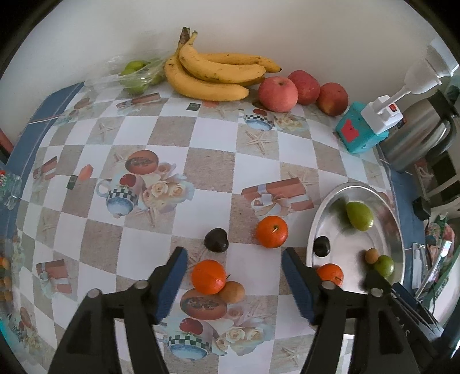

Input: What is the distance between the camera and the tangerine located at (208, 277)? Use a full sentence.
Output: The camera's distance to the tangerine located at (208, 277) comes out to 16 cm.
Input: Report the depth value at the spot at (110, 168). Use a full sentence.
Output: The spot at (110, 168) is at a depth of 21 cm.
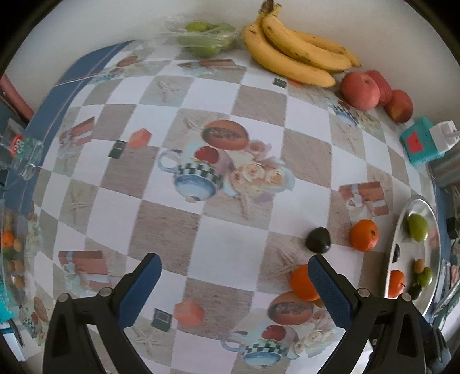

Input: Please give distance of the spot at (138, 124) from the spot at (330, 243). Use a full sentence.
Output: The segment joining the spot at (138, 124) and the spot at (330, 243) has a length of 26 cm.
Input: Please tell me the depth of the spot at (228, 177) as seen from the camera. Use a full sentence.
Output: Looking through the camera, the spot at (228, 177) is about 18 cm away.
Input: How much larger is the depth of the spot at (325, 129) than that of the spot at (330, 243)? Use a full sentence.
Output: Behind the spot at (330, 243), at a greater camera distance, sits the spot at (325, 129), by 5 cm.
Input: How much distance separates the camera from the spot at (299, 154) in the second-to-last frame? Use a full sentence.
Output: Relative to the camera, the spot at (299, 154) in the second-to-last frame sits at a depth of 26 cm.
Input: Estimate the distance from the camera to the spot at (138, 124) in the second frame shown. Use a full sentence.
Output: Along the camera's viewing axis, the spot at (138, 124) in the second frame shown is 18 cm out.
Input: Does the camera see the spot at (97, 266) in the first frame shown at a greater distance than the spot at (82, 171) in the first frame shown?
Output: No
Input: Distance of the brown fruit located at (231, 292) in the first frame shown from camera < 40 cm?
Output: Yes
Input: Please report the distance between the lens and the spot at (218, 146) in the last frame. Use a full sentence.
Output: The distance between the lens and the spot at (218, 146) in the last frame is 18 cm.
